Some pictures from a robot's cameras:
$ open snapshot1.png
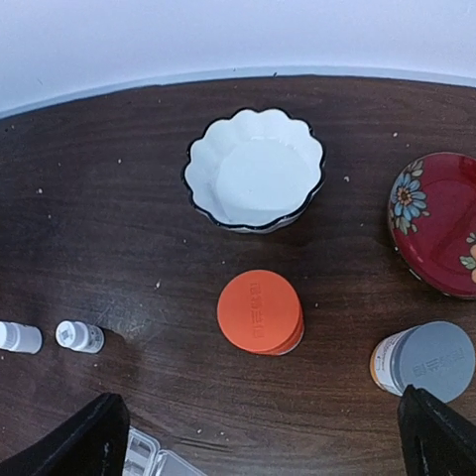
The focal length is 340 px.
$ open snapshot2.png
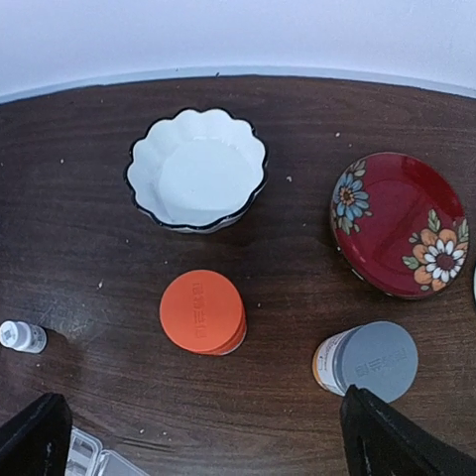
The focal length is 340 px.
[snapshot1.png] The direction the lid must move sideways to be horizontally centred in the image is left.
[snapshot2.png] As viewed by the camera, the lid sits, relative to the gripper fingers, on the right.
